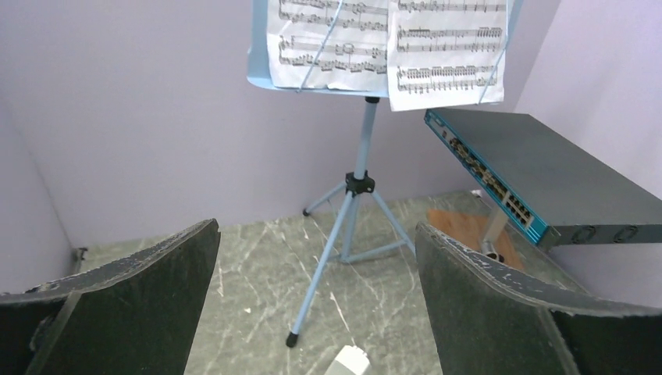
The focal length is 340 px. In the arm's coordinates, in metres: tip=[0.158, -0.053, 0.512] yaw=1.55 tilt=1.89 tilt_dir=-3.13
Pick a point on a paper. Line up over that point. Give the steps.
Paper: at (350, 66)
Where the gripper would land: below the picture
Offset right in the picture ≈ 0.033 m
Offset up in the picture ≈ 0.355 m
Picture right, in the arm's axes = (cos(yaw), sin(yaw)) = (cos(1.55), sin(1.55)) = (0.021, 1.000)
Picture up, in the arm's axes = (-sin(yaw), cos(yaw)) = (-1.000, 0.021)
Move = offset right · picture right + offset up · picture up = 0.033 · (0.021, 1.000) + 0.355 · (-1.000, 0.021) = (-0.354, 0.040) m
Target = tip + move = (0.158, -0.053) + (-0.354, 0.040) = (-0.196, -0.013) m
Distance to move = √((-0.354)² + 0.040²) = 0.356 m
Lined up before the move (within 0.02 m)? 0.356 ≥ 0.02, so no
